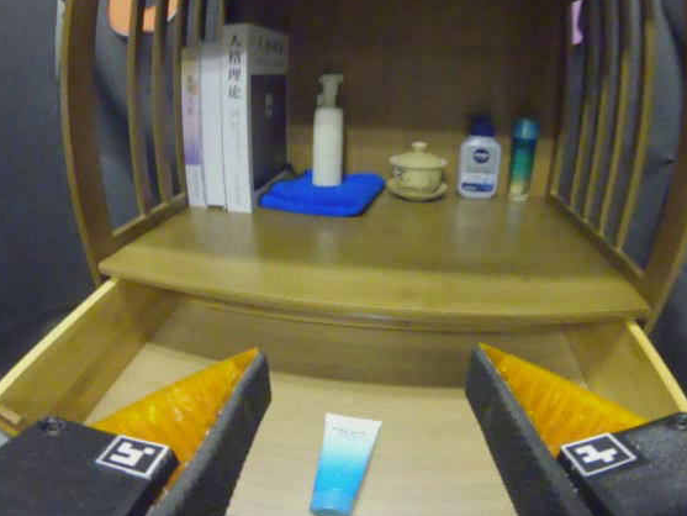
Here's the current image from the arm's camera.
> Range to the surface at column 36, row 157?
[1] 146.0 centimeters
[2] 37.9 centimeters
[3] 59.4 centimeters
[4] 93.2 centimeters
[4] 93.2 centimeters
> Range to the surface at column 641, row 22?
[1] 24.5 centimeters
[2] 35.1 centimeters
[1] 24.5 centimeters
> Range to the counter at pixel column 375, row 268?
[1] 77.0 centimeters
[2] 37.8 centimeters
[2] 37.8 centimeters
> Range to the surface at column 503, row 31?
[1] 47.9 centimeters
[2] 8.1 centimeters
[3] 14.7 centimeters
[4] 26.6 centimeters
[1] 47.9 centimeters
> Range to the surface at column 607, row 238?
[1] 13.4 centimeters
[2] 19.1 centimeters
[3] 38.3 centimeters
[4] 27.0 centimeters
[3] 38.3 centimeters
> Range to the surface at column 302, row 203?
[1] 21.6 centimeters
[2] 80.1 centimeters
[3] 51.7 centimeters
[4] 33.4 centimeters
[3] 51.7 centimeters
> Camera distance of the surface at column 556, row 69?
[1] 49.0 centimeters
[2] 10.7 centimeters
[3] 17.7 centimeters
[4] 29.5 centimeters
[1] 49.0 centimeters
